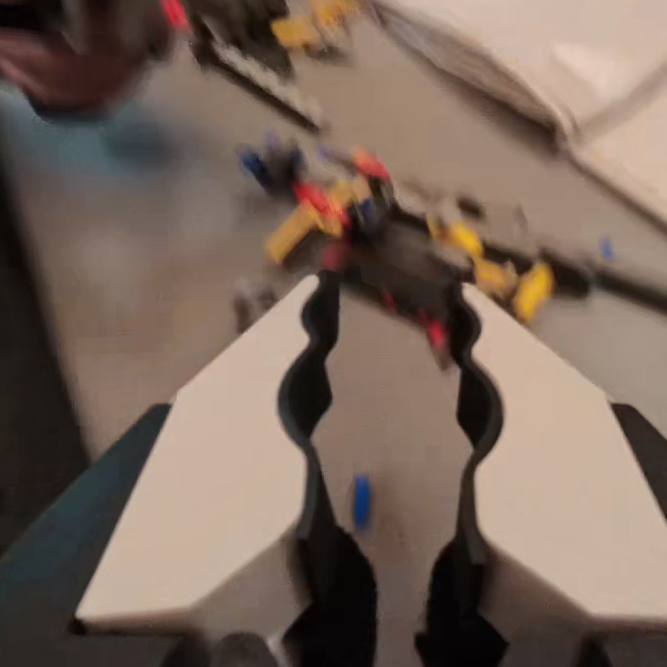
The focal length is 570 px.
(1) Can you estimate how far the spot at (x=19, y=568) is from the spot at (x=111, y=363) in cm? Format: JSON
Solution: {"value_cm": 18.4}
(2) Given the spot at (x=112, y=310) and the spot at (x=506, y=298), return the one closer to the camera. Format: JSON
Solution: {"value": "spot at (x=506, y=298)"}
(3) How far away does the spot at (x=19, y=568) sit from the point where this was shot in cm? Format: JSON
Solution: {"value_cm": 7.3}
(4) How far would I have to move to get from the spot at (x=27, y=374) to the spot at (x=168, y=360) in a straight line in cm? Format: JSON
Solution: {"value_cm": 5.1}
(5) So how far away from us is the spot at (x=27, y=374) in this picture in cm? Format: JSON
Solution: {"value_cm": 23.4}
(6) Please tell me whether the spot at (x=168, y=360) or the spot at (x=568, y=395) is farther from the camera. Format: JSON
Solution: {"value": "spot at (x=168, y=360)"}
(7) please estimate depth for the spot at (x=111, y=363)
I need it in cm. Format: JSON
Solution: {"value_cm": 24.8}
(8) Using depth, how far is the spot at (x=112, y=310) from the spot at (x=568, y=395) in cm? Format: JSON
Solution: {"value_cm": 21.7}
